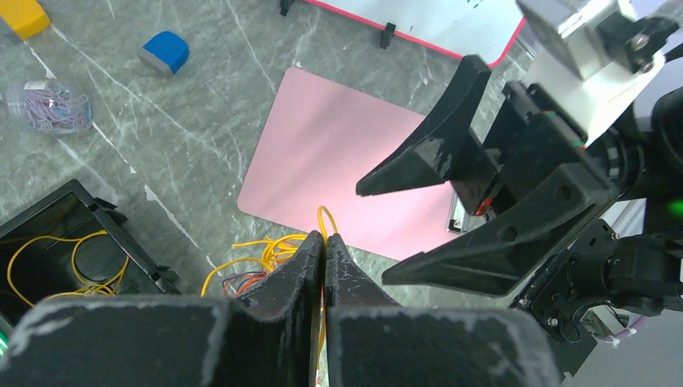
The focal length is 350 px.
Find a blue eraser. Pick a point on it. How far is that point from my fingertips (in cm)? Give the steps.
Where the fingertips would meet: at (326, 236), depth: about 14.9 cm
Blue eraser: at (164, 52), depth: about 43.6 cm
Forward = object depth - fingertip depth = 43.6 - 14.9 = 28.7 cm
Right of the fingertips: about -21.6 cm
Down from the fingertips: about -19.9 cm
Distance = sqrt(forward^2 + right^2 + down^2) = sqrt(28.7^2 + (-21.6)^2 + (-19.9)^2) = 41.1 cm
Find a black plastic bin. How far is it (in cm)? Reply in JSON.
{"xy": [69, 214], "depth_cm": 35.8}
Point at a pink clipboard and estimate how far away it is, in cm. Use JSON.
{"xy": [335, 129], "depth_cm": 48.4}
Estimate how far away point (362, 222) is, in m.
0.463
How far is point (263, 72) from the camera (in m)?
0.482
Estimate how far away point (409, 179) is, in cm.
26.2
